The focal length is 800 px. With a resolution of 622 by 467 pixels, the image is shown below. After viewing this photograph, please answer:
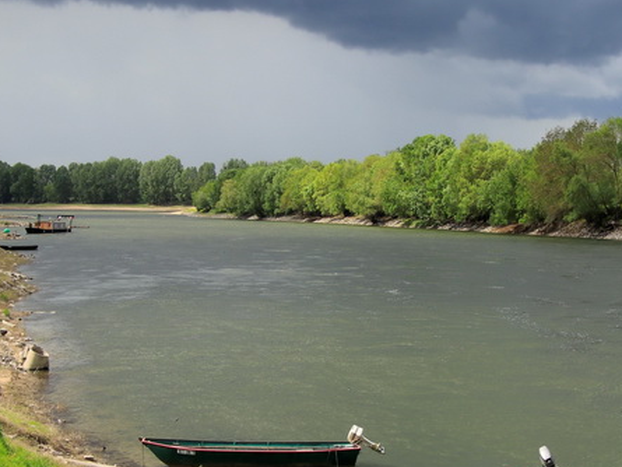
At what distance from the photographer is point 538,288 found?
185 ft

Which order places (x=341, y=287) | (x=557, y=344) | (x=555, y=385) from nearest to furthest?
1. (x=555, y=385)
2. (x=557, y=344)
3. (x=341, y=287)

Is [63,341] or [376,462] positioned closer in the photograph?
[376,462]

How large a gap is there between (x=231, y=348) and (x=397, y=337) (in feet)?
26.4

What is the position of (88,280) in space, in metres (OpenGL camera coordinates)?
(-17.59, -3.86, -65.62)

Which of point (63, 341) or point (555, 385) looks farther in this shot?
point (63, 341)

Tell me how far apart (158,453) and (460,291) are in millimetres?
37098

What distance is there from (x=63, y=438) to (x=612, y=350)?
24.0 metres

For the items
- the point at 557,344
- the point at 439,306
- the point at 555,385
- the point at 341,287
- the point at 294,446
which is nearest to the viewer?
the point at 294,446

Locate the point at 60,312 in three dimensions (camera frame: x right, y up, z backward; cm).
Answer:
(-1447, -470, -4794)

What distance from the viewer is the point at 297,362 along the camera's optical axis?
109 feet

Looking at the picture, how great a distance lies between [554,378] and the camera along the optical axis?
3007 centimetres

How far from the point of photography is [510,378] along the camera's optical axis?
30.1 metres

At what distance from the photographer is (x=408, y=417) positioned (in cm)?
2534

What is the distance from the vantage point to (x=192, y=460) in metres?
20.8

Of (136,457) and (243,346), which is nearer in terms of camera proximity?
(136,457)

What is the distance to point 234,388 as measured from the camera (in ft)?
96.1

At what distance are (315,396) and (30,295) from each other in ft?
112

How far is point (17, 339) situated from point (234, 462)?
20.5 m

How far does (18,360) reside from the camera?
1285 inches

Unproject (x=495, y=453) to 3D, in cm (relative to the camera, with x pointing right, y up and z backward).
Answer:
(519, -621, -2169)

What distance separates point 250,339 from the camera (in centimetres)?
3874

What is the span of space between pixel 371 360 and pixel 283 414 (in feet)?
28.2
